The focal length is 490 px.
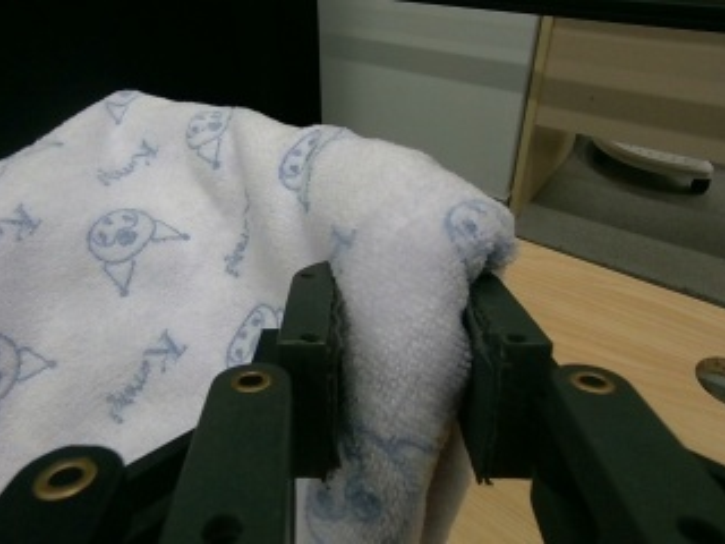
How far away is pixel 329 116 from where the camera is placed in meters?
1.64

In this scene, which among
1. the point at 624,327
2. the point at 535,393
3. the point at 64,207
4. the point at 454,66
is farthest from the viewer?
the point at 454,66

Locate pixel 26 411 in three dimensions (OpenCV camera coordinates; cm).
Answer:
(-7.7, 3.2, 10.9)

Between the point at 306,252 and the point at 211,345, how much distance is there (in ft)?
0.10

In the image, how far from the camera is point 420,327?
0.09 m

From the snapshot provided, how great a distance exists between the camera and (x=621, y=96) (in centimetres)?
123.2

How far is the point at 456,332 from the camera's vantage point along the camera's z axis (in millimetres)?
87

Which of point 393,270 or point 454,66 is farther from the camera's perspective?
point 454,66

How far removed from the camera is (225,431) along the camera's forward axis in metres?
0.06

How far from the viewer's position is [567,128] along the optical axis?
1341 mm

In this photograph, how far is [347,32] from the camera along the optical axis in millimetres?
1448

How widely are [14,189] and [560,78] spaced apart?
1373 millimetres

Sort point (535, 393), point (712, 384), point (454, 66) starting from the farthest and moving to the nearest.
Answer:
point (454, 66) → point (712, 384) → point (535, 393)

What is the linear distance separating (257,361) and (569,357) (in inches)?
14.12

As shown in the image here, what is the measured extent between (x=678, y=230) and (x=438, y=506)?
1.68 m

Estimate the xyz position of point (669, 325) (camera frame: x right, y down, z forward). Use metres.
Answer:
(0.253, 0.044, 0.412)

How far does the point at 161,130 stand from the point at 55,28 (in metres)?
0.96

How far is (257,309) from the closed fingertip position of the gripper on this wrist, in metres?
0.03

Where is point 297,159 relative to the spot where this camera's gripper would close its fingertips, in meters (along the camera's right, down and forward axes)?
(-0.023, -0.039, 0.023)

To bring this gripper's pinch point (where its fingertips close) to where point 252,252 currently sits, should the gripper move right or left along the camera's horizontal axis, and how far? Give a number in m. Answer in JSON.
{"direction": "left", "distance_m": 0.034}

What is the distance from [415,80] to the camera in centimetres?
144.0

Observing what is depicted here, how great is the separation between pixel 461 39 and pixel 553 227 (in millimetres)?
614

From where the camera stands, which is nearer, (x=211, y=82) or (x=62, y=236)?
(x=62, y=236)

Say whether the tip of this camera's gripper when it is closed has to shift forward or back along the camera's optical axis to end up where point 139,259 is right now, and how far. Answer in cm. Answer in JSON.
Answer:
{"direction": "forward", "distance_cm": 2.0}

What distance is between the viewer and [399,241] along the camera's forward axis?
0.304 ft

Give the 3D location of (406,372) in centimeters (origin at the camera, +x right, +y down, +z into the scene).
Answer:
(0.8, 1.7, 8.4)

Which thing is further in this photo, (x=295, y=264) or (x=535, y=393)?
(x=295, y=264)
